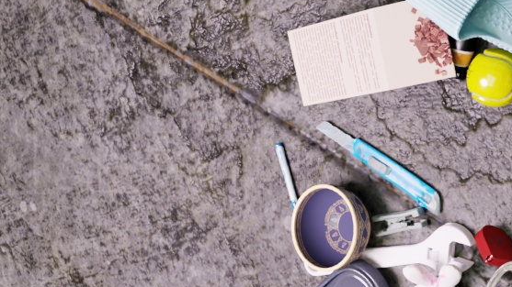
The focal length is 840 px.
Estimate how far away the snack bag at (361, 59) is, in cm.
100.7
